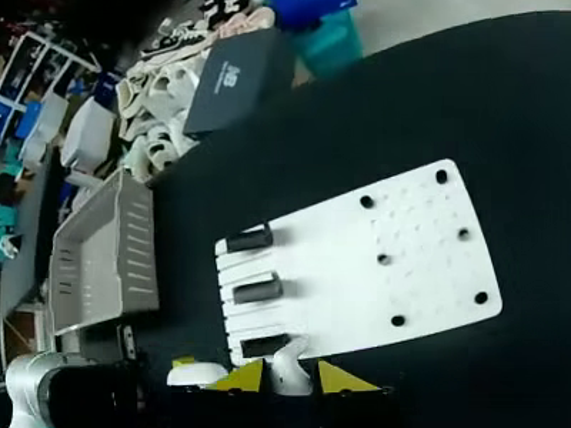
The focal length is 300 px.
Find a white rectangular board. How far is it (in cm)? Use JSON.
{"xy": [404, 260], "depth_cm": 27.0}
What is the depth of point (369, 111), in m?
0.321
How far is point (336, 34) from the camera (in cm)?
93.2
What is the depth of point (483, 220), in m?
0.245
